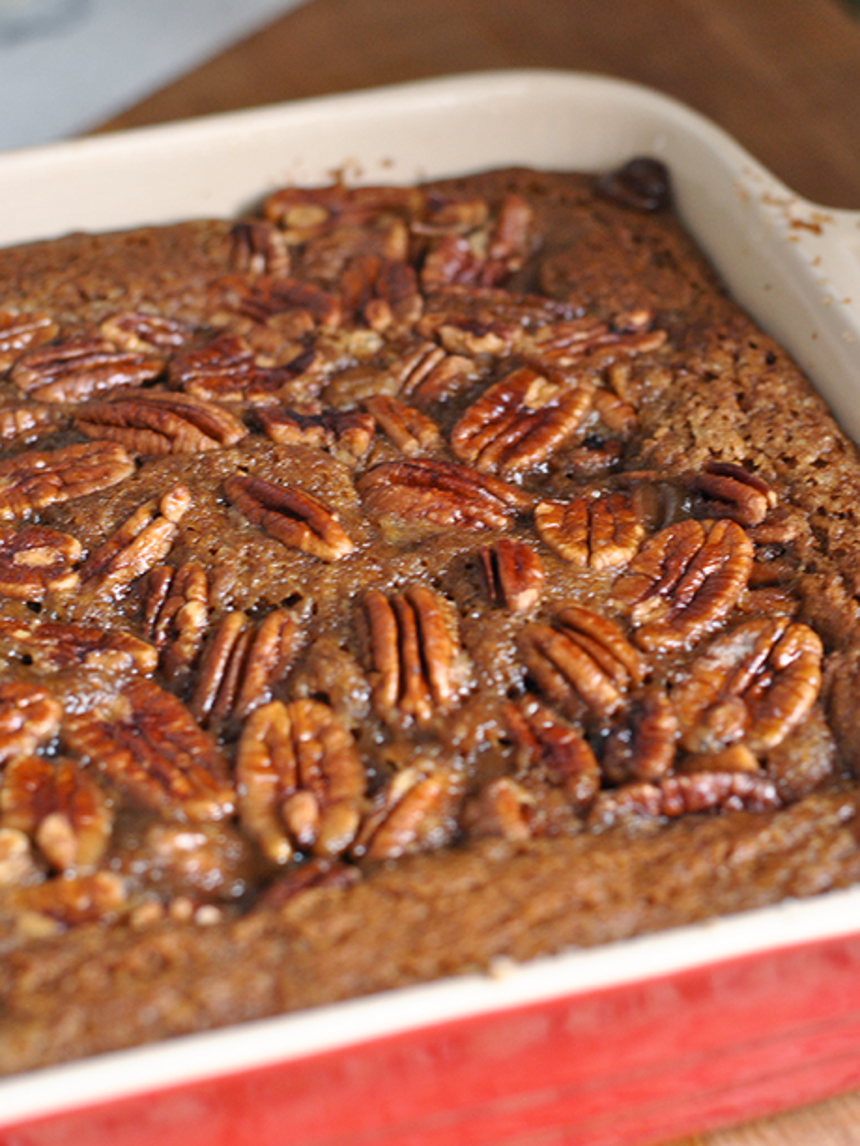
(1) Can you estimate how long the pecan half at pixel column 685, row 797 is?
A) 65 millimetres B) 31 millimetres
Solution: B
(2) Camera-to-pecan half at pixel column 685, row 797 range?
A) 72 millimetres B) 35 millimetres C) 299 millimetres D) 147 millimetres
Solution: C
